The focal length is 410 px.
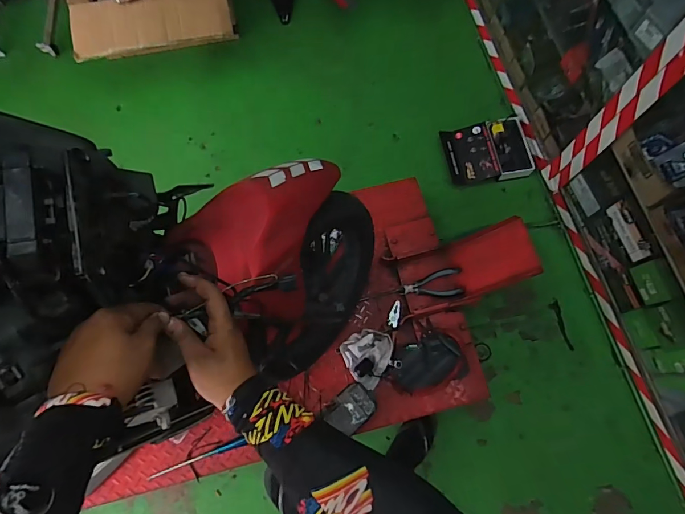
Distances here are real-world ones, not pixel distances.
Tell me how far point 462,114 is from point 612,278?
782mm

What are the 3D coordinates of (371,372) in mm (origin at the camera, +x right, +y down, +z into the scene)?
(81, 318, 1138)

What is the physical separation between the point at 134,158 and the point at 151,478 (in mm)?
1104

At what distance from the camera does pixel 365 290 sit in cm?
122.6

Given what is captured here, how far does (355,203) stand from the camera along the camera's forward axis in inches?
39.28

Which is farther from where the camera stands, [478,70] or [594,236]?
[478,70]

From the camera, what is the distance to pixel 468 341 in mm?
1152

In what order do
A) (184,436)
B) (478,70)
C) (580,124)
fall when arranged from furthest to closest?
(478,70) → (580,124) → (184,436)

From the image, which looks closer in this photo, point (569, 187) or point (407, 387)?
point (407, 387)

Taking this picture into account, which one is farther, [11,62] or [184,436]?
[11,62]

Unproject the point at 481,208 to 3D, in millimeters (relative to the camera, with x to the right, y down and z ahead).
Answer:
(497, -173, 1480)

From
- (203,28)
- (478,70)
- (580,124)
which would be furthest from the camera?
(478,70)

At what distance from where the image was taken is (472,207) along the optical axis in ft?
4.870

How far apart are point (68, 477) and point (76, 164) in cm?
25.3

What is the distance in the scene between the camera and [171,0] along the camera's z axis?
1.452m

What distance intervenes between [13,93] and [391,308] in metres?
1.731

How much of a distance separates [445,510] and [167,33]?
1610mm

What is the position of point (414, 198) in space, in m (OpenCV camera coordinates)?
(0.230, -0.188, 1.331)

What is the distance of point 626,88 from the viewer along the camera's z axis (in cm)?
107.8

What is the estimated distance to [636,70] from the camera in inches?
41.46

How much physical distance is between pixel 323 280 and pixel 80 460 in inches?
28.41

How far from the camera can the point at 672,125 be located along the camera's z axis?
1063 mm

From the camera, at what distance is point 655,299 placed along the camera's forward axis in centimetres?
115.0
